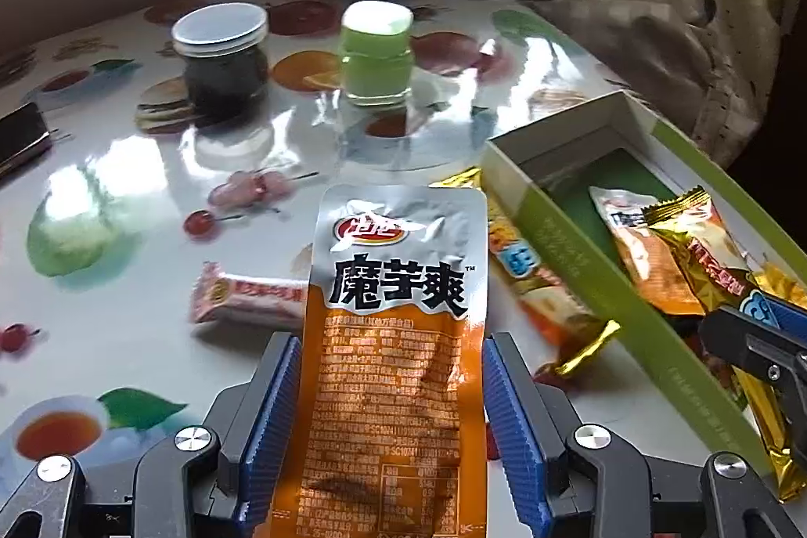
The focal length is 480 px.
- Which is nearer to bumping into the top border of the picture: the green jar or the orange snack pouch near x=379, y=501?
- The green jar
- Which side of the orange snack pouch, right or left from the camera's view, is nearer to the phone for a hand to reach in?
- Left
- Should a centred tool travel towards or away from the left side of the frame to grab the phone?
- Towards
